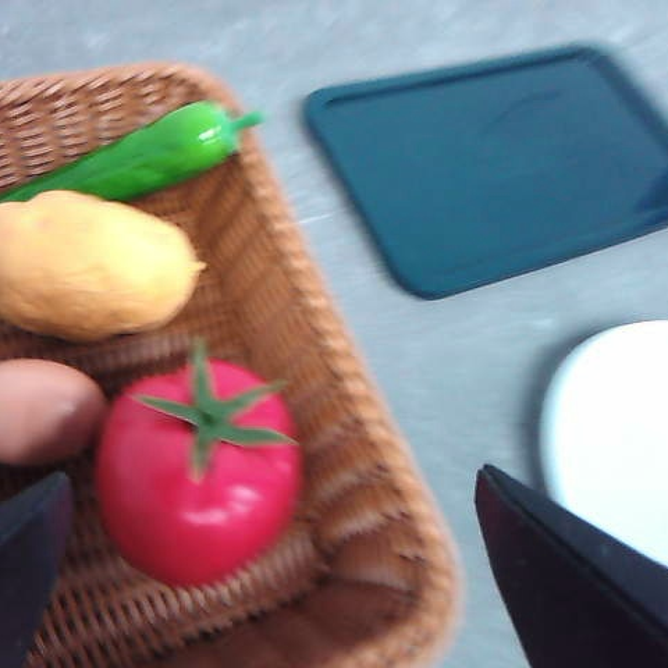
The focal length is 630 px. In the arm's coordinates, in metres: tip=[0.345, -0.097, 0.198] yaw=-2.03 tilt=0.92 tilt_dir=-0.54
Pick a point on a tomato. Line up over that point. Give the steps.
Tomato: at (199, 455)
Going straight down, the gripper lands at: (238, 615)
Offset right in the picture ~ -0.018 m
Offset up in the picture ~ 0.039 m
Picture right, in the arm's axes = (cos(yaw), sin(yaw)) = (cos(-2.03), sin(-2.03)) = (-0.443, -0.896)
Picture up, in the arm's axes = (-sin(yaw), cos(yaw)) = (0.896, -0.443)
Move = offset right * picture right + offset up * picture up = -0.018 * (-0.443, -0.896) + 0.039 * (0.896, -0.443) = (0.043, -0.001) m
Target = tip + move = (0.345, -0.097) + (0.043, -0.001) = (0.388, -0.098) m
Length of the move = sqrt(0.043**2 + (-0.001)**2) = 0.043 m
Lined up to begin with (within 0.02 m)? 0.043 >= 0.02, so no
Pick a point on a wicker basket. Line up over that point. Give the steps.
Wicker basket: at (356, 590)
Going straight down, the gripper lands at: (238, 615)
Offset right in the picture ~ 0.045 m
Offset up in the picture ~ 0.006 m
Picture right, in the arm's axes = (cos(yaw), sin(yaw)) = (cos(-2.03), sin(-2.03)) = (-0.443, -0.896)
Picture up, in the arm's axes = (-sin(yaw), cos(yaw)) = (0.896, -0.443)
Move = offset right * picture right + offset up * picture up = 0.045 * (-0.443, -0.896) + 0.006 * (0.896, -0.443) = (-0.015, -0.043) m
Target = tip + move = (0.345, -0.097) + (-0.015, -0.043) = (0.330, -0.140) m
Length of the move = sqrt((-0.015)**2 + (-0.043)**2) = 0.046 m
Lined up to begin with (within 0.02 m)? 0.046 >= 0.02, so no
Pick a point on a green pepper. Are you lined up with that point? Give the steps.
Green pepper: at (189, 139)
Going straight down, the gripper lands at: (238, 615)
Offset right in the picture ~ -0.031 m
Offset up in the picture ~ 0.192 m
Picture right, in the arm's axes = (cos(yaw), sin(yaw)) = (cos(-2.03), sin(-2.03)) = (-0.443, -0.896)
Picture up, in the arm's axes = (-sin(yaw), cos(yaw)) = (0.896, -0.443)
Move = offset right * picture right + offset up * picture up = -0.031 * (-0.443, -0.896) + 0.192 * (0.896, -0.443) = (0.186, -0.057) m
Target = tip + move = (0.345, -0.097) + (0.186, -0.057) = (0.531, -0.154) m
Length of the move = sqrt(0.186**2 + (-0.057)**2) = 0.195 m
Lined up (within 0.02 m)? 0.195 >= 0.02, so no
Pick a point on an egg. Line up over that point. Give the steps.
Egg: at (22, 411)
Going straight down, the gripper lands at: (238, 615)
Offset right in the picture ~ -0.088 m
Offset up in the picture ~ 0.066 m
Picture right, in the arm's axes = (cos(yaw), sin(yaw)) = (cos(-2.03), sin(-2.03)) = (-0.443, -0.896)
Picture up, in the arm's axes = (-sin(yaw), cos(yaw)) = (0.896, -0.443)
Move = offset right * picture right + offset up * picture up = -0.088 * (-0.443, -0.896) + 0.066 * (0.896, -0.443) = (0.098, 0.050) m
Target = tip + move = (0.345, -0.097) + (0.098, 0.050) = (0.443, -0.047) m
Length of the move = sqrt(0.098**2 + 0.050**2) = 0.110 m
Lined up to begin with (within 0.02 m)? 0.110 >= 0.02, so no
